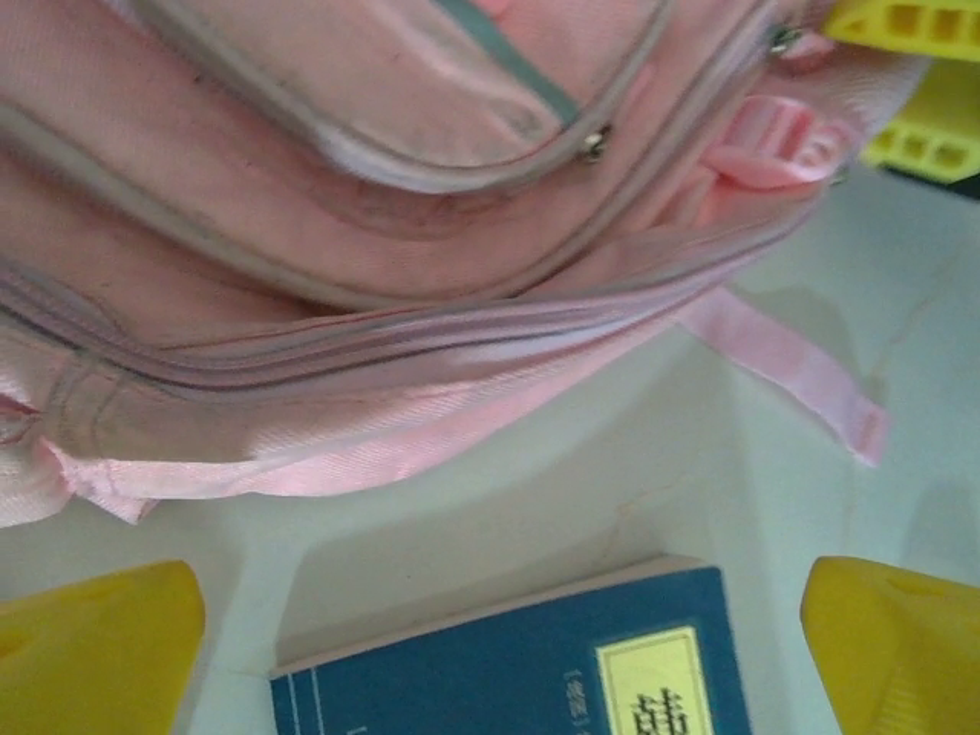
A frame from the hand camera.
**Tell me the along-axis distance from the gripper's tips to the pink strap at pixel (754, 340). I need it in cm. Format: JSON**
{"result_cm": 14.7}

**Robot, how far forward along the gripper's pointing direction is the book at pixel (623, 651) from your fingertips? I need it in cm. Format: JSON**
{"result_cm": 5.2}

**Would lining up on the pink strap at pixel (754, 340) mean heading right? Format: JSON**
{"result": true}

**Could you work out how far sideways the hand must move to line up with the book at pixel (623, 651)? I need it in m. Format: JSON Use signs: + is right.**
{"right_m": 0.037}

